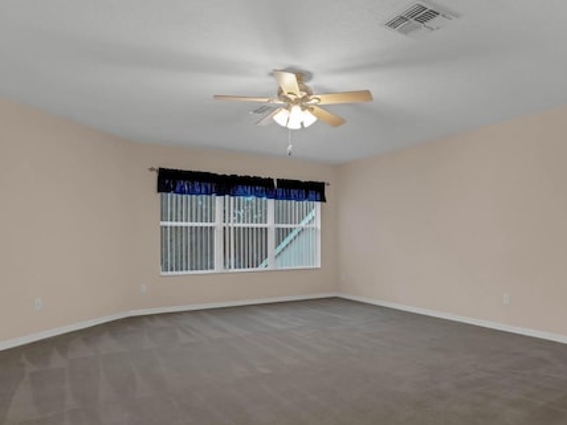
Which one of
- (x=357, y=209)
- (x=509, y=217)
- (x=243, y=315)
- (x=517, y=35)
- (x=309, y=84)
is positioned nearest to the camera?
(x=517, y=35)

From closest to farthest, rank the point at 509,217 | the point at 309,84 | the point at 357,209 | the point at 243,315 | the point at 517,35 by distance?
1. the point at 517,35
2. the point at 309,84
3. the point at 509,217
4. the point at 243,315
5. the point at 357,209

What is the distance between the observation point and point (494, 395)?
2.64 metres

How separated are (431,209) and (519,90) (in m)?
2.30

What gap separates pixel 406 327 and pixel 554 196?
7.62 ft

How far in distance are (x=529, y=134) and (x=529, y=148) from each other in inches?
6.8

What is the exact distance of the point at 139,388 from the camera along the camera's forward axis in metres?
3.11

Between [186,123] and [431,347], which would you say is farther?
[186,123]

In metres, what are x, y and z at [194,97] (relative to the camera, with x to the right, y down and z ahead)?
(-0.88, -1.16, 4.29)

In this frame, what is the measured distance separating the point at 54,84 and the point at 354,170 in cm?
478

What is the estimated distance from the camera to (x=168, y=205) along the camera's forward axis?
6535mm

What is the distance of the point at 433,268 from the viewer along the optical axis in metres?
5.60

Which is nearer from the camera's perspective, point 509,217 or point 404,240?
point 509,217

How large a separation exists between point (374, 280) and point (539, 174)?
3.28 meters

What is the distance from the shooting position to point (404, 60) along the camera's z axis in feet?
10.6

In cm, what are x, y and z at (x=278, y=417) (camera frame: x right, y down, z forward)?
(-2, 131, 248)

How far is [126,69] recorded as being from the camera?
367 cm

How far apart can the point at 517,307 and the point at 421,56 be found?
10.5 feet

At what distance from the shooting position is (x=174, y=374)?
3417 millimetres

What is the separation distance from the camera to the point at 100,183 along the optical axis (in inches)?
229

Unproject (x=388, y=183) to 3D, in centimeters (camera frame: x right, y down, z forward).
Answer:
(179, -48, 658)

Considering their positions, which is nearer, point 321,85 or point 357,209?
point 321,85

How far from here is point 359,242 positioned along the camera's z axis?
721 cm
